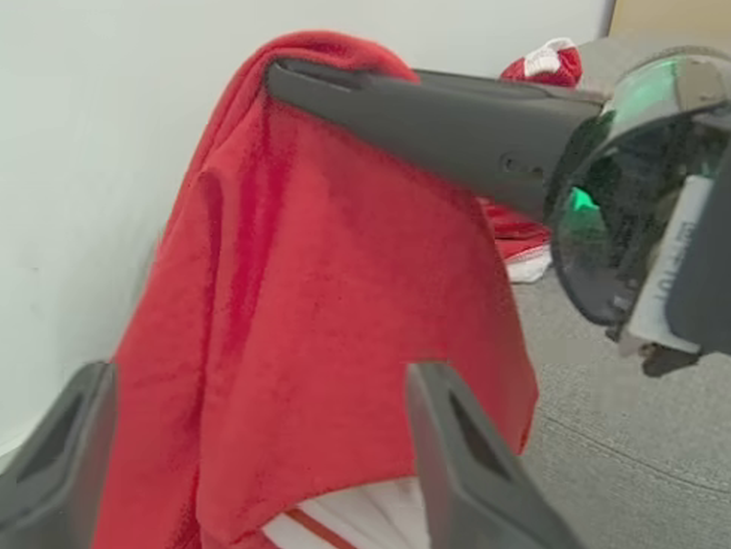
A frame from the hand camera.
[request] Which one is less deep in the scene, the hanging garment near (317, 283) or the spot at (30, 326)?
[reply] the hanging garment near (317, 283)
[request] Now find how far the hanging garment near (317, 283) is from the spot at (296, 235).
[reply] about 14 mm
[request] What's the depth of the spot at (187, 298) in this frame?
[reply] about 200 mm
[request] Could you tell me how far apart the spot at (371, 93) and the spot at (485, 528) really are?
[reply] about 127 mm
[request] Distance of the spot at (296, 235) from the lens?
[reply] about 202 mm
